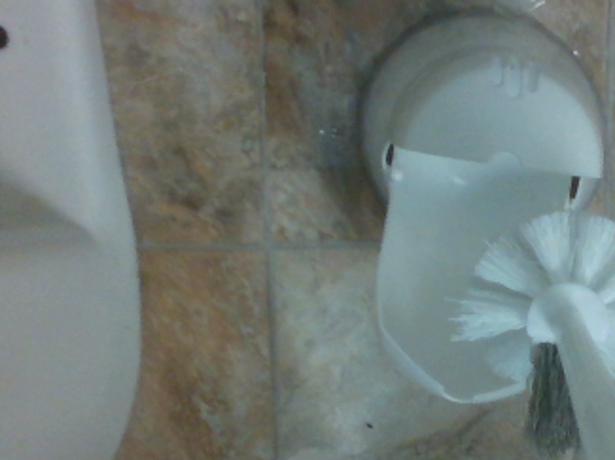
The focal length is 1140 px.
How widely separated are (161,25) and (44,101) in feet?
0.245

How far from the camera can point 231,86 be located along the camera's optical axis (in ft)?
2.099

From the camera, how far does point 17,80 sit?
2.021 ft

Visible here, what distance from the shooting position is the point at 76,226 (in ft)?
2.043

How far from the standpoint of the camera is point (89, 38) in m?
0.634

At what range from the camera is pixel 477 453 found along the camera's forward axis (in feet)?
2.204

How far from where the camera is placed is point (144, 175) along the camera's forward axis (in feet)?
2.144

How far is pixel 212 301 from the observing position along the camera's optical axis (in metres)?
0.665

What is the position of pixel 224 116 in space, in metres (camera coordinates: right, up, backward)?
(-0.046, 0.063, -0.644)

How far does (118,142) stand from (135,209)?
1.50 inches

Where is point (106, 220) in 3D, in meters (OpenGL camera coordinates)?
(-0.108, 0.005, -0.639)

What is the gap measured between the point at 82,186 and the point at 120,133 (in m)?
0.041

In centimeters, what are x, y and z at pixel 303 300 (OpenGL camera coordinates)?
(-0.2, -4.0, -66.1)

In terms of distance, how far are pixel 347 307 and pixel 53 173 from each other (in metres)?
0.177

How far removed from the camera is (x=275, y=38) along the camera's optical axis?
2.075ft

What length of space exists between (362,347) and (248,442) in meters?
0.087

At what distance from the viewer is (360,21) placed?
2.055ft

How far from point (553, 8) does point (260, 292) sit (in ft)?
0.750
